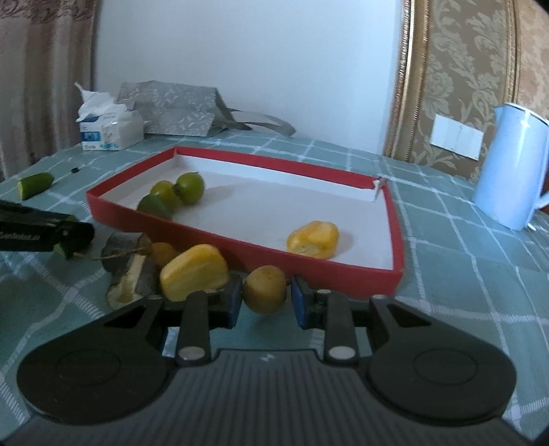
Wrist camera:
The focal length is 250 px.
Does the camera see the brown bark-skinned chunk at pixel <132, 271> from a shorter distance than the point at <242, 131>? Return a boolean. True
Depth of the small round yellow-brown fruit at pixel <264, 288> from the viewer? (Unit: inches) Maybe 5.2 inches.
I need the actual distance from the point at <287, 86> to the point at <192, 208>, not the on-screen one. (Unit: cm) Close to 62.2 centimeters.
